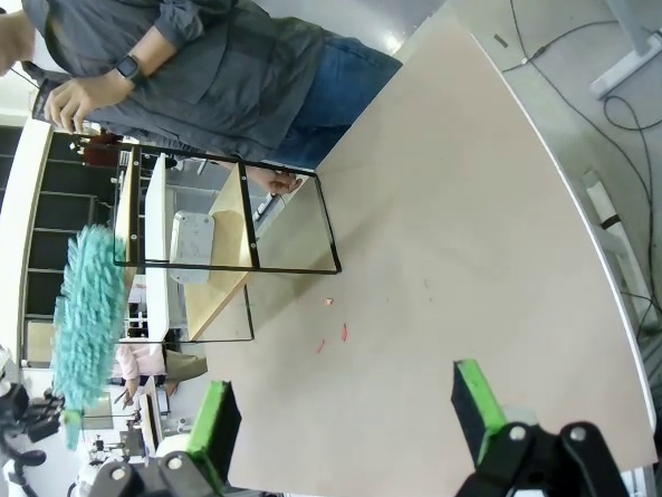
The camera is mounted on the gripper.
- Identify the one closer to the camera: the spot at 358,134 or the spot at 48,274. Tell me briefly.
- The spot at 358,134, it seems.
- how far away is the spot at 467,9 from the spot at 401,419
Tell me briefly.
- Estimated: 164.2 centimetres.
- is the spot at 467,9 closer than 200 centimetres to the camera
Return a boolean.
- true
